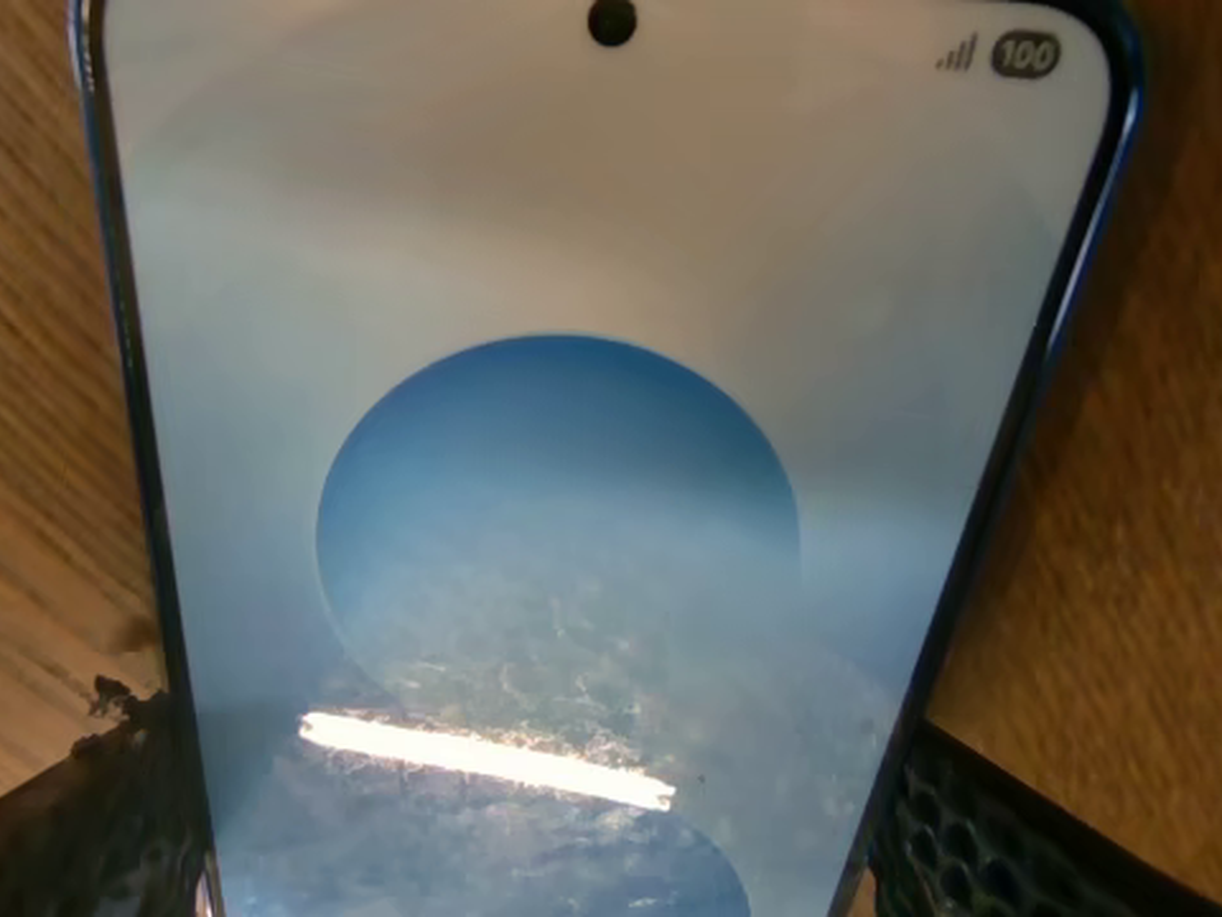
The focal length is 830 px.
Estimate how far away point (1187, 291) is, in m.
0.073
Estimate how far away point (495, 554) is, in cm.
7.6
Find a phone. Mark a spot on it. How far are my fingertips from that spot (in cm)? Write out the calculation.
Where the fingertips would meet: at (540, 753), depth ≈ 9.5 cm
Phone: at (594, 276), depth ≈ 6.5 cm
Forward = object depth - fingertip depth = 6.5 - 9.5 = -3.0 cm
Right of the fingertips ≈ 0.5 cm
Down from the fingertips ≈ -4.8 cm
Distance = √(forward² + right² + down²) = √((-3.0)² + 0.5² + (-4.8)²) = 5.7 cm
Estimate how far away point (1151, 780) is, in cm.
10.0
